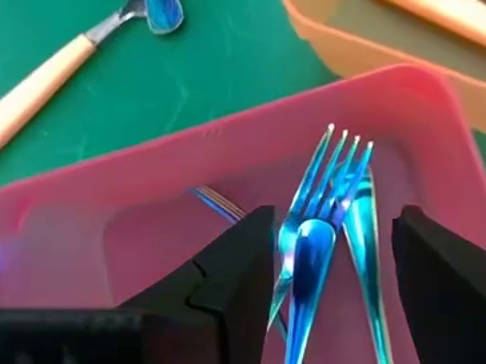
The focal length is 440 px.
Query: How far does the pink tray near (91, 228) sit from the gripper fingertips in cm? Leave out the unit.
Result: 16.1
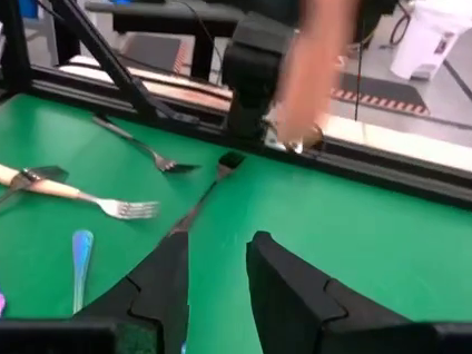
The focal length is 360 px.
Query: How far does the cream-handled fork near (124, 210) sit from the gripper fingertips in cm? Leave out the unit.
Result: 29.9
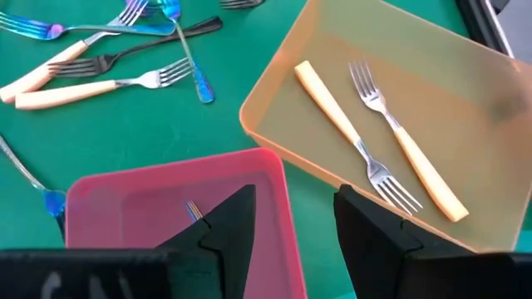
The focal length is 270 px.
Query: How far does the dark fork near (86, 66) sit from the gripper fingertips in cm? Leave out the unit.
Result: 33.9
